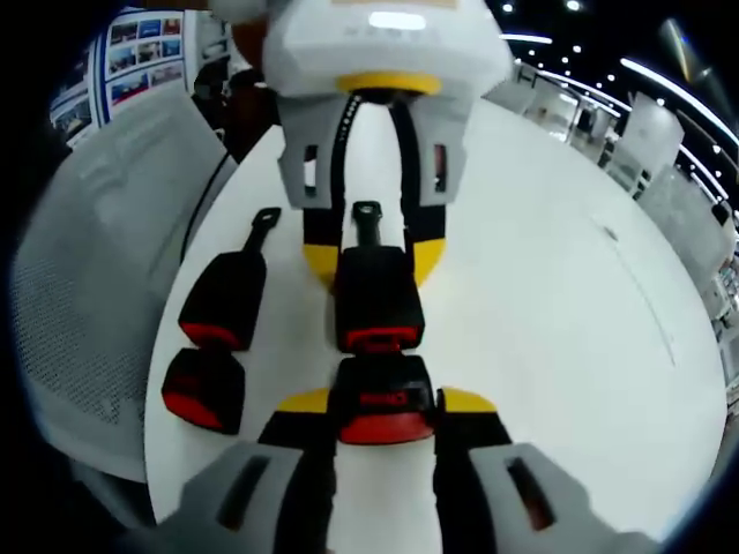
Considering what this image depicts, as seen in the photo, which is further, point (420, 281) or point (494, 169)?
point (494, 169)

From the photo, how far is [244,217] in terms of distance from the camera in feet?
0.765

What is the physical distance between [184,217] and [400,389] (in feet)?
0.985

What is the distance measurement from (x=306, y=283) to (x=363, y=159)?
23.3cm

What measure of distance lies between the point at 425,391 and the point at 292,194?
12.0 centimetres

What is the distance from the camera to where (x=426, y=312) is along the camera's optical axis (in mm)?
171

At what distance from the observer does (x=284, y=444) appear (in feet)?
0.200

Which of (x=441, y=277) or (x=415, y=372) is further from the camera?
(x=441, y=277)

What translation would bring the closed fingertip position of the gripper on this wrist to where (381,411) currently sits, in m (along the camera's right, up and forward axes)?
(-0.002, 0.002, -0.023)

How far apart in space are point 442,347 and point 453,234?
11.9cm

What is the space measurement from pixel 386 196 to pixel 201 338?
0.741ft

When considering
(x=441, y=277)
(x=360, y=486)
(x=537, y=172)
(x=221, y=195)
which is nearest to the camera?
(x=360, y=486)

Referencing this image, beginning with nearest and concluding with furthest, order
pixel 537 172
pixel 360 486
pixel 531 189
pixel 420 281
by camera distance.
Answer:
pixel 360 486
pixel 420 281
pixel 531 189
pixel 537 172

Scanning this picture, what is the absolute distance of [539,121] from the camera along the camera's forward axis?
3.486 m

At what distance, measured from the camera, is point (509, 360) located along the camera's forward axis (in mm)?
148

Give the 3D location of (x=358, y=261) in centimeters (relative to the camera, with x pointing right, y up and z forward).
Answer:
(-1.2, 1.5, 16.2)

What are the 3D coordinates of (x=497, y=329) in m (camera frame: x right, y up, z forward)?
(0.089, -0.034, 0.164)

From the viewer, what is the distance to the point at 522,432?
11.6 centimetres

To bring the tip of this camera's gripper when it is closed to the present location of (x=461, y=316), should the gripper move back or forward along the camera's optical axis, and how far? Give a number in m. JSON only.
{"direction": "forward", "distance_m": 0.044}

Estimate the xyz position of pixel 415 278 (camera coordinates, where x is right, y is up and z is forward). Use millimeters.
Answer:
(25, 3, 161)

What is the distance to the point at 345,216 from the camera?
0.769ft

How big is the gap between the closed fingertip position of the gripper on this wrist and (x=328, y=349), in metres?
0.047

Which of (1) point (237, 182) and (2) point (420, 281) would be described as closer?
(2) point (420, 281)

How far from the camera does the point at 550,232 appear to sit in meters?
0.249

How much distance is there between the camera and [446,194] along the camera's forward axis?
122 millimetres

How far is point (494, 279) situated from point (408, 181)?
0.396 feet

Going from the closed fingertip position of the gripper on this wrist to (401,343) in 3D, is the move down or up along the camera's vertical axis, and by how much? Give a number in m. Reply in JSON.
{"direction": "up", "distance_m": 0.027}
